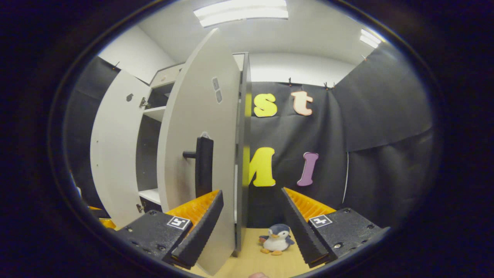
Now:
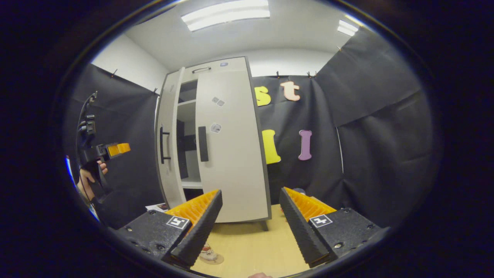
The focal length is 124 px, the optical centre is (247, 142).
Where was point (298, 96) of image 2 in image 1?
[309, 110]
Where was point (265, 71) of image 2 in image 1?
[276, 77]
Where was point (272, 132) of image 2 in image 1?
[271, 150]
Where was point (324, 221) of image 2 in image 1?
on the gripper
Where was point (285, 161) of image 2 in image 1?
[279, 186]
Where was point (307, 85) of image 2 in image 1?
[322, 98]
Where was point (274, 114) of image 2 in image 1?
[277, 129]
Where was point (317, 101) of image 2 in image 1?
[330, 118]
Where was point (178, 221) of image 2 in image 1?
on the gripper
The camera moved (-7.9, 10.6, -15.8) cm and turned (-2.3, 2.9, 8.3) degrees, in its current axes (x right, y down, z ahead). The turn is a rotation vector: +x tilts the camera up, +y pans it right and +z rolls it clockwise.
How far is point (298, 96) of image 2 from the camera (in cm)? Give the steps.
In image 1: (309, 110)
Lens distortion: too large to triangulate
Depth by eye ≈ 104.8 cm
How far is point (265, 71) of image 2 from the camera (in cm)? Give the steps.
In image 1: (276, 77)
Lens distortion: too large to triangulate
Depth by eye ≈ 122.3 cm
